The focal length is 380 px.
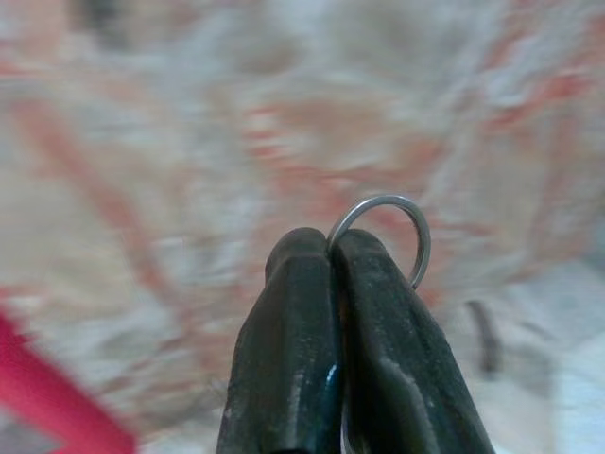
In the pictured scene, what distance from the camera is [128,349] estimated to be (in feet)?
1.515

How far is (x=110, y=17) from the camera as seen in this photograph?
0.263 meters

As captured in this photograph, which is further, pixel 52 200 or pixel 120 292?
pixel 120 292

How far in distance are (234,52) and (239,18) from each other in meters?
0.025

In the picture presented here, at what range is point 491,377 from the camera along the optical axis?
2.740 ft

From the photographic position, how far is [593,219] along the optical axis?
0.790 metres

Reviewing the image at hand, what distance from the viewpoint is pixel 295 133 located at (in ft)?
1.204

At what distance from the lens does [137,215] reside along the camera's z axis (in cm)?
36.2

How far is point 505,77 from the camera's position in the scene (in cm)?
41.4

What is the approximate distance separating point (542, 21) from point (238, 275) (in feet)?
1.385

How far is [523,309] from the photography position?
92.5 centimetres

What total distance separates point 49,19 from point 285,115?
0.185 meters

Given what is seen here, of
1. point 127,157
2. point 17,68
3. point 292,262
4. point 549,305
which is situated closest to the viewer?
point 292,262

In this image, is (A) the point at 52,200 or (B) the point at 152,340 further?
(B) the point at 152,340

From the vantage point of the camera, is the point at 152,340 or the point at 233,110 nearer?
the point at 233,110

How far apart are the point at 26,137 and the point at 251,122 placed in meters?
0.176

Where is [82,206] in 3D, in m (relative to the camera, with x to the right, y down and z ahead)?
(-0.195, -0.013, 0.339)

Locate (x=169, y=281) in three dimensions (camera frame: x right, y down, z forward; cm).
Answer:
(-14.6, 6.7, 42.2)

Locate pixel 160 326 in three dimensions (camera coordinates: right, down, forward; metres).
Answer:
(-0.171, 0.127, 0.458)

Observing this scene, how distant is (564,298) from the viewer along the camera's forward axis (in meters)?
0.930

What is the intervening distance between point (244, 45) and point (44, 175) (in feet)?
0.637

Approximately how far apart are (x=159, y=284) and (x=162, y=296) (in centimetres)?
2.0

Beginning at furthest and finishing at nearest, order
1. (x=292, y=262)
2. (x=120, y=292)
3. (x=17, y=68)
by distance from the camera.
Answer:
(x=120, y=292), (x=17, y=68), (x=292, y=262)
